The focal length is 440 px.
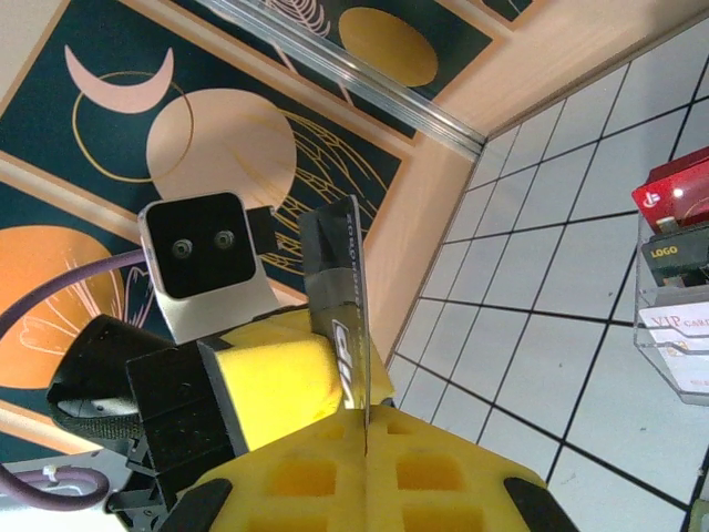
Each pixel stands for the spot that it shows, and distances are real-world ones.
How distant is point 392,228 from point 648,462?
0.60 metres

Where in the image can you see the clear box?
[681, 347]

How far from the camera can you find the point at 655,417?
0.901ft

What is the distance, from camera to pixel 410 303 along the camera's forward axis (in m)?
0.76

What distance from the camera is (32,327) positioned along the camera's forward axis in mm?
665

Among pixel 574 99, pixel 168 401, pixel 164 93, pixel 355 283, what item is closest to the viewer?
pixel 355 283

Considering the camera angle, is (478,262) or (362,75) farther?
(362,75)

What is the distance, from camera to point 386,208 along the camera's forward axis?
0.82 metres

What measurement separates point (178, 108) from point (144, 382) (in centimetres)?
69.8

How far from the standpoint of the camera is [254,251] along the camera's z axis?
19.9 centimetres

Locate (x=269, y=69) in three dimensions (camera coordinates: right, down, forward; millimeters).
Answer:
(-150, -358, 775)

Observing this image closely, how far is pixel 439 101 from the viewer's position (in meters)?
0.79

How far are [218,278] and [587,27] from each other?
21.06 inches

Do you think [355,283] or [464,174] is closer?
[355,283]

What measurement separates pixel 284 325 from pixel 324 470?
0.08 metres

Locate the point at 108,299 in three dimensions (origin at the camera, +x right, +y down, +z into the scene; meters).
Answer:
(-0.389, 0.046, 0.686)

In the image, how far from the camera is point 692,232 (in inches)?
9.42

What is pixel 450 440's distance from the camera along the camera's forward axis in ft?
0.24
